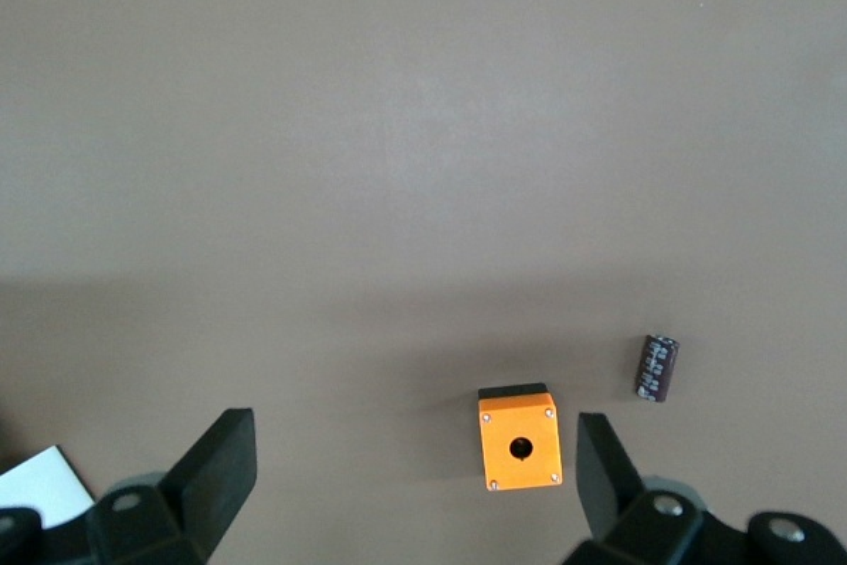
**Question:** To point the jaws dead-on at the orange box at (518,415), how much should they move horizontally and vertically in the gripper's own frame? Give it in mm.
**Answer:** 71 mm to the right, then 157 mm down

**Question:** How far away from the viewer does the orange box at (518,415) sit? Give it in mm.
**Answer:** 514 mm

